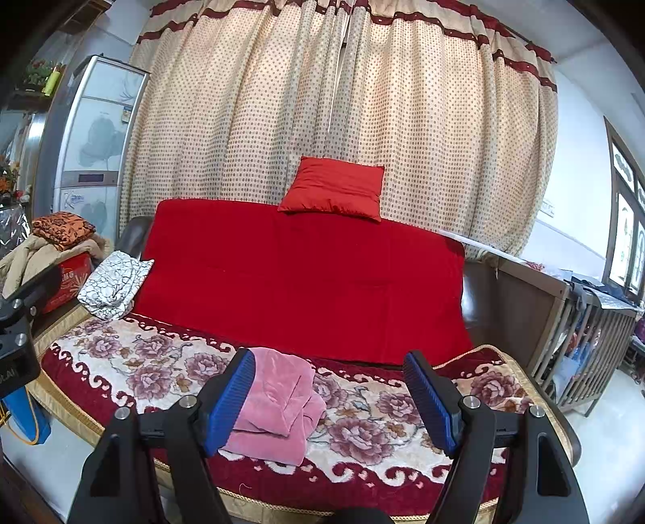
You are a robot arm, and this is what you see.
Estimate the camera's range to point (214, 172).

Depth: 1068 mm.

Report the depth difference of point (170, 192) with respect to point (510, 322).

Point (170, 192) is 276 mm farther back.

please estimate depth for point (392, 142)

It's roughly 1015 mm from the lens.

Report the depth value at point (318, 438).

I'd estimate 432 mm.

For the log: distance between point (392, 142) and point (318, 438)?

It comes to 1195 mm.

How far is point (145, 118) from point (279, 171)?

I'd say 972 mm.

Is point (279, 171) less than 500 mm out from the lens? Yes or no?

no

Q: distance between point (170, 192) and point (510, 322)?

Roughly 1753 mm in a straight line.

